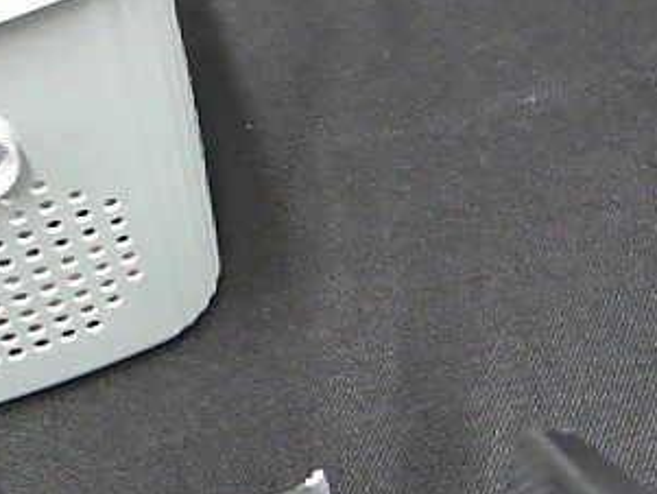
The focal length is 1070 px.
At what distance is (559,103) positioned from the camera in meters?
0.515

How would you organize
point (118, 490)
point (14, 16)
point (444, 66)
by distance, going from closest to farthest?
point (14, 16) < point (118, 490) < point (444, 66)

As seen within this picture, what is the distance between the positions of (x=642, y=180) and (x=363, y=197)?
0.396 feet

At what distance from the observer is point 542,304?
1.451ft

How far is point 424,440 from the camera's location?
40.7 cm

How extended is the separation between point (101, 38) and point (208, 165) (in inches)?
7.78

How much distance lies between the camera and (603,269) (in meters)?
0.452

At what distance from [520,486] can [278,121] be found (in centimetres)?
41.4

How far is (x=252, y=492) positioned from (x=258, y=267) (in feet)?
0.343

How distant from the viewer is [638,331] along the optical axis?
1.417ft

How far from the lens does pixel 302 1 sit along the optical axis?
1.898 feet

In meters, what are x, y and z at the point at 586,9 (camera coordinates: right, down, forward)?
(0.130, -0.120, 0.557)

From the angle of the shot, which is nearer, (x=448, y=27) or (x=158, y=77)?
(x=158, y=77)

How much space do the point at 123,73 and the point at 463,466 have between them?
18.9 cm

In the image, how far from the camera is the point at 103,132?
335 millimetres

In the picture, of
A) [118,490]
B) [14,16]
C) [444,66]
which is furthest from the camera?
[444,66]

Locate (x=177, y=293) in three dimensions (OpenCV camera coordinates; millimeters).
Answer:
(-59, 18, 418)

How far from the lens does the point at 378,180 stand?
0.492 meters

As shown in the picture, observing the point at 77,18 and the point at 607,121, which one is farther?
the point at 607,121

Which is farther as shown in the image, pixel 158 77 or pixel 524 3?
pixel 524 3

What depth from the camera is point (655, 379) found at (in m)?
0.418

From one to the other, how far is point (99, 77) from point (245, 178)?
18.3 cm

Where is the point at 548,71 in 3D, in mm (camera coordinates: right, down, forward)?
(106, -85, 529)
